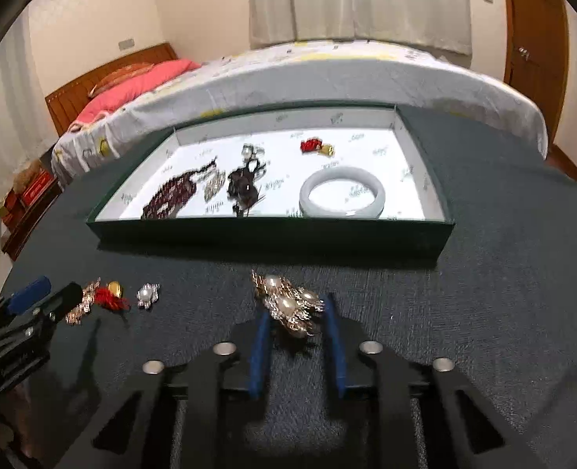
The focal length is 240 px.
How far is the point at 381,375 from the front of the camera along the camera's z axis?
57 mm

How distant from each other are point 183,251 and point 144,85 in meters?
1.380

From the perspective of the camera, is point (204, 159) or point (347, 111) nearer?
point (347, 111)

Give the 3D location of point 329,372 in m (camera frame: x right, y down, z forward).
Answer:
(0.021, 0.070, 0.107)

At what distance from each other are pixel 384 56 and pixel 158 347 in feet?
2.165

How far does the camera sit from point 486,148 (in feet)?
0.773

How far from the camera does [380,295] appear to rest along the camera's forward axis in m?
0.131

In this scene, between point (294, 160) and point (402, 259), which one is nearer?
point (402, 259)

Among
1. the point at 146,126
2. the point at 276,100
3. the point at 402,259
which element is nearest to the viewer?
the point at 402,259

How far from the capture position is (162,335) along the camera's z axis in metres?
0.134

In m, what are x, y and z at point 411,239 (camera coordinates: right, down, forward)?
(0.072, 0.002, 0.128)

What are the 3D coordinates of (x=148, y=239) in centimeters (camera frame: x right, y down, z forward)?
(-12.1, 0.3, 18.3)

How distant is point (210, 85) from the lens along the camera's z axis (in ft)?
1.623

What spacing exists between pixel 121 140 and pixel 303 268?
85.3 cm

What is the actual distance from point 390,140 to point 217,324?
25.6 cm

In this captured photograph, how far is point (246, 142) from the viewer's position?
295 mm

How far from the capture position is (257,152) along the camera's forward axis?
26.9cm

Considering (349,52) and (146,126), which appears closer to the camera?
(349,52)

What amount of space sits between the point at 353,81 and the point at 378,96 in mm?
60

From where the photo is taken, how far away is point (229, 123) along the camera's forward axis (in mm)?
307

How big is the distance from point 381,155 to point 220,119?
8.86 inches

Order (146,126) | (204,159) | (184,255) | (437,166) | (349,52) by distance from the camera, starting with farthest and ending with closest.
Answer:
(146,126), (349,52), (204,159), (437,166), (184,255)

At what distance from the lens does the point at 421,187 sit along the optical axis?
6.84 inches
